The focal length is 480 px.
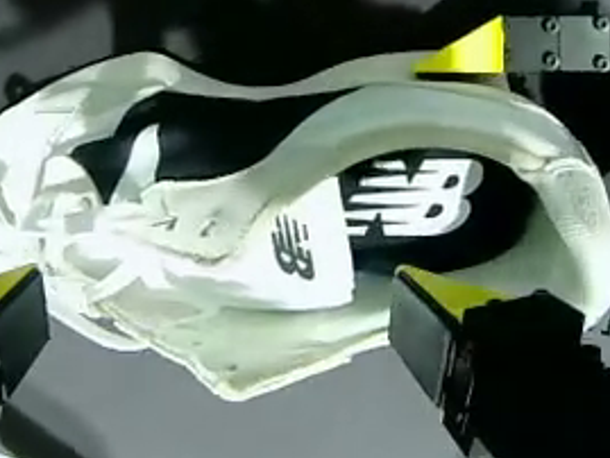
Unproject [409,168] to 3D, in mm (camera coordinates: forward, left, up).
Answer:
(179, -40, 21)

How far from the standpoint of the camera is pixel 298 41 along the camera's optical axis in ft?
0.647

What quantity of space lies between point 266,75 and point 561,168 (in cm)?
13.3

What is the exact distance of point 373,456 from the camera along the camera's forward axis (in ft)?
1.122

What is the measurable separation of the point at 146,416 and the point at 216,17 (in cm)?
28.7

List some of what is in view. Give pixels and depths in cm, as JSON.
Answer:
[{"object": "shoe", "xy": [257, 218], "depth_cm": 13.1}]

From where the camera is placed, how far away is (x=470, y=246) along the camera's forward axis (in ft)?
0.602

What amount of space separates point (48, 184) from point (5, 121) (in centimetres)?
3.8

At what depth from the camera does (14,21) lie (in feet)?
0.636

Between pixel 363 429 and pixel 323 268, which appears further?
pixel 363 429

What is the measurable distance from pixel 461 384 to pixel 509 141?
0.080m

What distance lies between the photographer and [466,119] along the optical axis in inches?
5.30

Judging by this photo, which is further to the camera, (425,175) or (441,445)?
(441,445)

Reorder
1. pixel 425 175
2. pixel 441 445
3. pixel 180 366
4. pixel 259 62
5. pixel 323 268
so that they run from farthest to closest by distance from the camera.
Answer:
1. pixel 441 445
2. pixel 180 366
3. pixel 259 62
4. pixel 425 175
5. pixel 323 268

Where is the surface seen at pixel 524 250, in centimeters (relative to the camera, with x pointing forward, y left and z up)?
(17.3, -8.5, -1.3)

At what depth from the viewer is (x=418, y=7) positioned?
188 mm

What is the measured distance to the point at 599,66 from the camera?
14.2 cm

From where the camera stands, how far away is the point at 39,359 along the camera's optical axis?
12.40 inches
